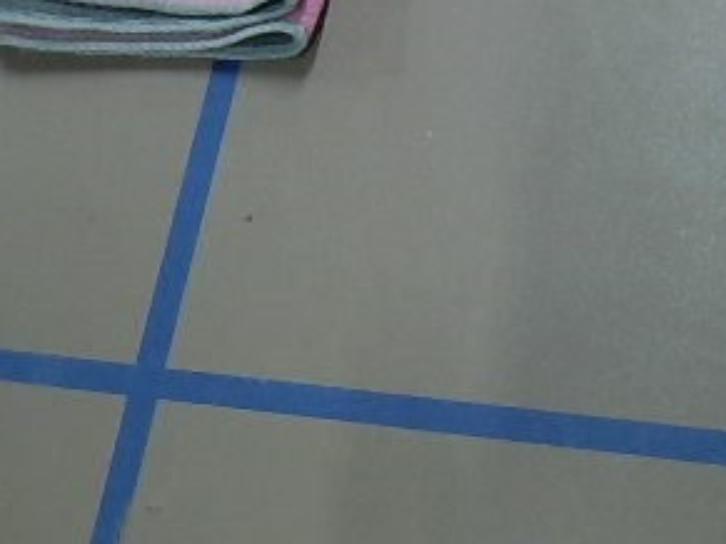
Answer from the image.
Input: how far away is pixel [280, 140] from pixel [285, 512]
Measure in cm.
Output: 12cm
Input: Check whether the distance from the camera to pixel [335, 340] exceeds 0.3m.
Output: Yes
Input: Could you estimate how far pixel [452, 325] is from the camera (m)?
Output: 0.35m
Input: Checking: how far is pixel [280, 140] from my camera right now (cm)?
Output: 39cm
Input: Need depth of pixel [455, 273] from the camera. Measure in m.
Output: 0.35m
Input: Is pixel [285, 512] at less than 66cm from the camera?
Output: Yes
